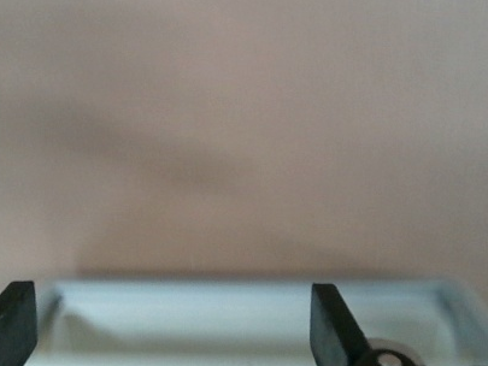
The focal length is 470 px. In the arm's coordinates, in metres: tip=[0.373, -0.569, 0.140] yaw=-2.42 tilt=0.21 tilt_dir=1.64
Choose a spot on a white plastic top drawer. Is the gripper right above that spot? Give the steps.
White plastic top drawer: pixel (246, 331)
Where the gripper would land: (215, 171)
Error right in the image ~ 0.022 m
Error up in the image ~ -0.103 m
Image right, in the arm's axes = (cos(yaw), sin(yaw)) = (cos(-2.42), sin(-2.42)) = (-0.751, -0.661)
Image up, in the arm's axes = (-sin(yaw), cos(yaw)) = (0.661, -0.751)
Move = error right * image right + error up * image up = 0.022 * (-0.751, -0.661) + (-0.103) * (0.661, -0.751) = (-0.085, 0.063) m
Target = tip + move = (0.373, -0.569) + (-0.085, 0.063) = (0.288, -0.506) m
Length of the move = sqrt((-0.085)**2 + 0.063**2) = 0.106 m
Lined up (within 0.02 m)? 0.106 >= 0.02, so no
